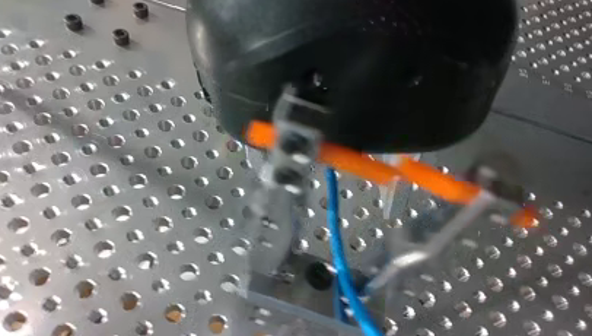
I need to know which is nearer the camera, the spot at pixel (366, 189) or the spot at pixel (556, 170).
The spot at pixel (366, 189)
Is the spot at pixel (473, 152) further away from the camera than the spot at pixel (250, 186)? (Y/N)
Y
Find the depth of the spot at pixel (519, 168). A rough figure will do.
Around 30 cm
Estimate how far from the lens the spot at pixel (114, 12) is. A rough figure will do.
Around 30 cm
